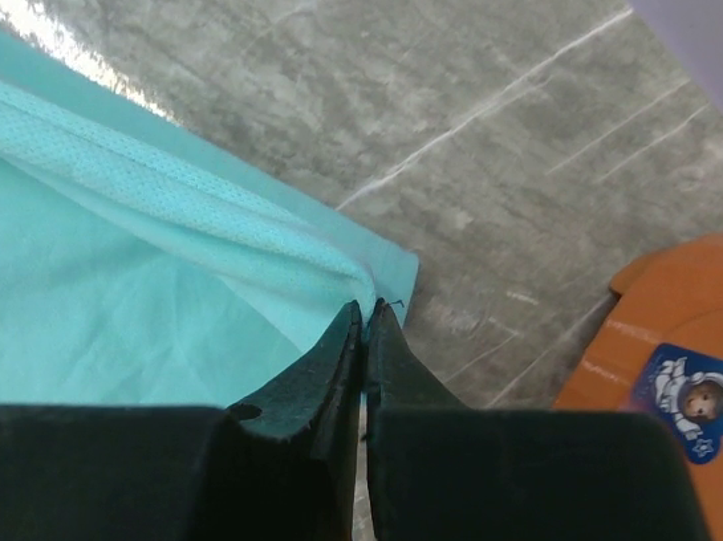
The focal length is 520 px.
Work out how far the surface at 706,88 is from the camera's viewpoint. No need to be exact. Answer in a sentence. The surface at 706,88 sits about 247mm away.
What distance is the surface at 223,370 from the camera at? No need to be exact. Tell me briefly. About 219mm from the camera.
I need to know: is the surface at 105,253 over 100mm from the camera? yes
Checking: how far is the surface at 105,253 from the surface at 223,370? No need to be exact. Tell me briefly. Best guess: 65mm.
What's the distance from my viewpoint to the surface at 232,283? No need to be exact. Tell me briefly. Close to 208mm.
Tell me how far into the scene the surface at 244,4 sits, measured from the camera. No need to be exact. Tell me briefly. 205mm, roughly.
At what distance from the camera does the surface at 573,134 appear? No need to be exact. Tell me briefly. 238mm or so.
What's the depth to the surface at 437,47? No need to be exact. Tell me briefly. Estimated at 221mm.
